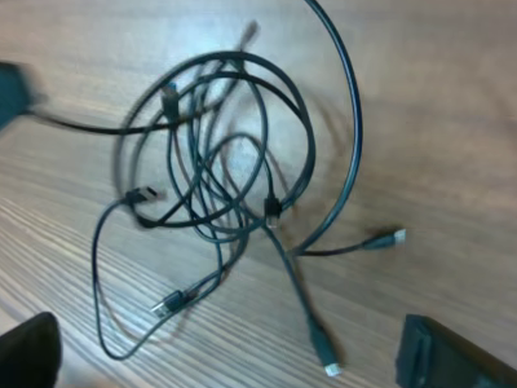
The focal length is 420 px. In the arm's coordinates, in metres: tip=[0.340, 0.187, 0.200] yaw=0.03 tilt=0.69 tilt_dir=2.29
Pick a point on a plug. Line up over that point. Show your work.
Plug: pixel (393, 237)
Where the gripper would land: (382, 258)
Error right in the picture ≈ 0.007 m
Error up in the picture ≈ 0.014 m
Picture right, in the arm's axes = (cos(yaw), sin(yaw)) = (cos(0.03), sin(0.03)) = (1.000, 0.030)
Picture up, in the arm's axes = (-sin(yaw), cos(yaw)) = (-0.030, 1.000)
Move = error right * picture right + error up * picture up = 0.007 * (1.000, 0.030) + 0.014 * (-0.030, 1.000) = (0.007, 0.014) m
Target = tip + move = (0.340, 0.187) + (0.007, 0.014) = (0.347, 0.201) m
Distance to move = sqrt(0.007^2 + 0.014^2) = 0.016 m
Lined up before the move (within 0.02 m)? 0.016 < 0.02, so yes
